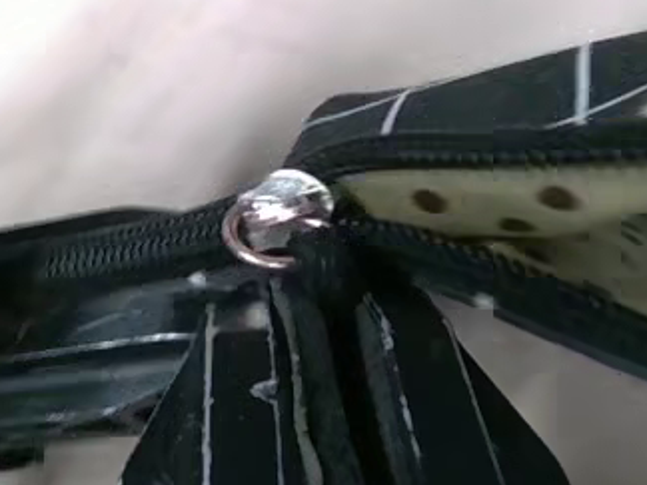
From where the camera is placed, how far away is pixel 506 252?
0.09m

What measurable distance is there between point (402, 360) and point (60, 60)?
8.88 inches

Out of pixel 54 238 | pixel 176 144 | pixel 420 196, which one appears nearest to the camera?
pixel 420 196

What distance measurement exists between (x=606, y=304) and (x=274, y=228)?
0.116ft

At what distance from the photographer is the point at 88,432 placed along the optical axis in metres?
0.12

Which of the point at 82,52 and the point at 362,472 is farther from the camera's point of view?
the point at 82,52

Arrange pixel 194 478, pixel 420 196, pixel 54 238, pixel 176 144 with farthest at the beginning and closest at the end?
pixel 176 144 → pixel 54 238 → pixel 420 196 → pixel 194 478

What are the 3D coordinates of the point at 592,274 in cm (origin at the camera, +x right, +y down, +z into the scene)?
(2.8, 0.3, 8.5)

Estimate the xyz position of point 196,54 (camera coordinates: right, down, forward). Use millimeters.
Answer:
(-39, -58, 239)

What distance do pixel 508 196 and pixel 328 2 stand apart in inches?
6.66

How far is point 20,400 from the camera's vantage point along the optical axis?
0.388 feet

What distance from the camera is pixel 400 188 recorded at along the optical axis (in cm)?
8.4

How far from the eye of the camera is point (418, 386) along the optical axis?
6.9 cm

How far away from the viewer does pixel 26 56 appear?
0.27 meters

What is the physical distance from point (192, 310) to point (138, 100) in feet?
0.49

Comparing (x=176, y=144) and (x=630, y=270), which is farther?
(x=176, y=144)

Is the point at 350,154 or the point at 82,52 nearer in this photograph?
the point at 350,154

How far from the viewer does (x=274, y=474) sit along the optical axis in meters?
0.06

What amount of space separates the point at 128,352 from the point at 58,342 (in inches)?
0.58

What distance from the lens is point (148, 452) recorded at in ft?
0.22

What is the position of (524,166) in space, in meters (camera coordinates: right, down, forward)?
(0.018, -0.007, 0.075)

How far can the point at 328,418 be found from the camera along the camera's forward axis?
6.9cm

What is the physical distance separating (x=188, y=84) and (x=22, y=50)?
0.08 meters
